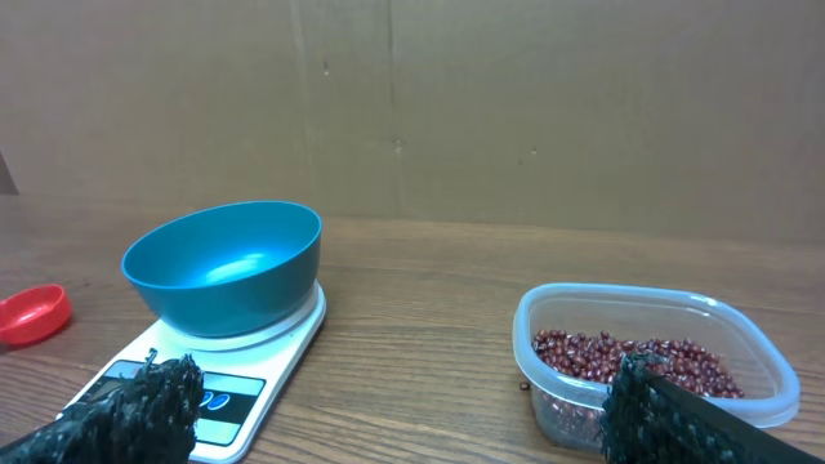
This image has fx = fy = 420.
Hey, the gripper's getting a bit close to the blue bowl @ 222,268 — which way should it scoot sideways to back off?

Right

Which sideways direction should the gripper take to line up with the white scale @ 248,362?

Left

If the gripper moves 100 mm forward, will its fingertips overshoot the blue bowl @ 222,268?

No

